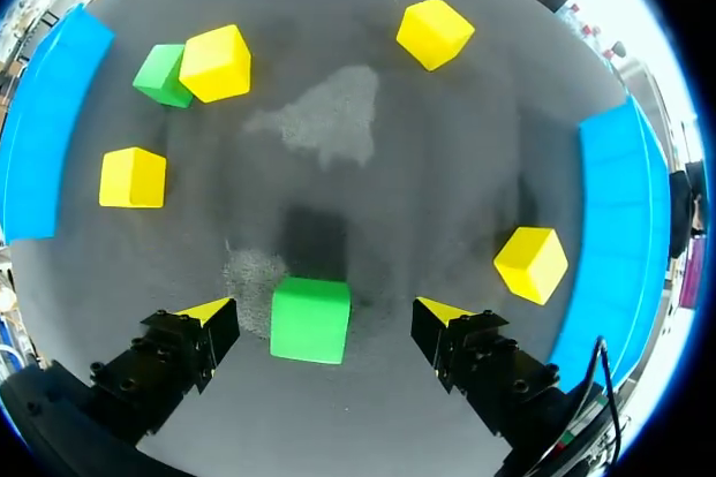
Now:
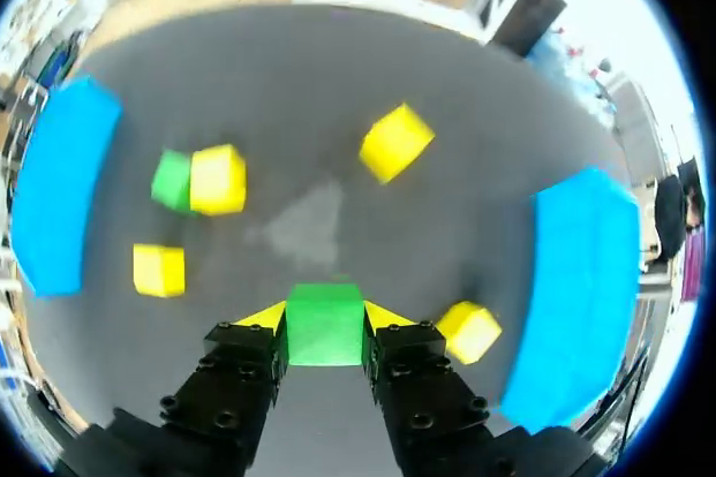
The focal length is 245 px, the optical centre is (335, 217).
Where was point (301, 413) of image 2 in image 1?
[313, 382]
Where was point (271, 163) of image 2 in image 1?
[285, 48]
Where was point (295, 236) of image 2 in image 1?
[314, 125]
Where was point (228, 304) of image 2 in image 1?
[217, 224]
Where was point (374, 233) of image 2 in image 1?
[416, 126]
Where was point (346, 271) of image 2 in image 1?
[383, 171]
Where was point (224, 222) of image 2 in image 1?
[220, 116]
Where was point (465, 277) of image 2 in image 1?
[521, 196]
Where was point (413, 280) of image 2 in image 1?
[466, 191]
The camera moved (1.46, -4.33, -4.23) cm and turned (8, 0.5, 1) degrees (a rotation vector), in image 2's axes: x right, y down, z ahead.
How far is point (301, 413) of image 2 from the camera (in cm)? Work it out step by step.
In image 1: (313, 382)
Lens distortion: too large to triangulate
Depth ≈ 14.5 cm
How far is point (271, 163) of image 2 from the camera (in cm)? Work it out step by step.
In image 1: (285, 48)
Lens distortion: too large to triangulate
Depth ≈ 17.4 cm
